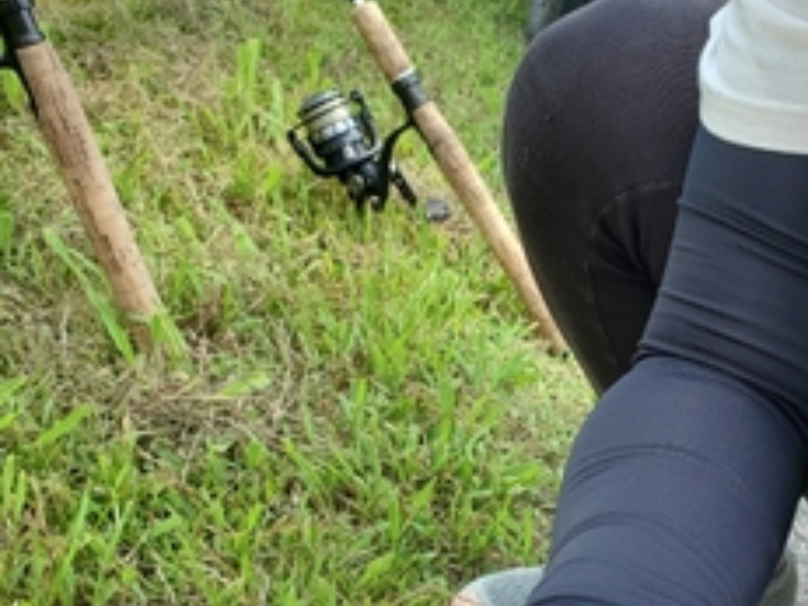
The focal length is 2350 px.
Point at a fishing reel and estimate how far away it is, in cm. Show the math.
Location: (351, 148)
Edge pixels: (302, 103), (414, 204)
Span in pixels = sqrt((414 - 302)^2 + (204 - 103)^2) = 151 px
Actual span: about 10.8 cm
Depth = focal length * actual span / span in pixels = 2350 * 10.8 / 151 = 168.1 cm
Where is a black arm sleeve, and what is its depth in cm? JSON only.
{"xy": [722, 404], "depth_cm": 114.4}
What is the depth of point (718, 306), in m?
1.16
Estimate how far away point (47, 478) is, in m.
1.31
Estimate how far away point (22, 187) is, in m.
1.55
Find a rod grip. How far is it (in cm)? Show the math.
Location: (459, 169)
Edge pixels: (358, 1), (564, 348)
Span in pixels = sqrt((564 - 358)^2 + (348 - 1)^2) = 404 px
Actual span: about 29.3 cm
Depth = focal length * actual span / span in pixels = 2350 * 29.3 / 404 = 170.4 cm
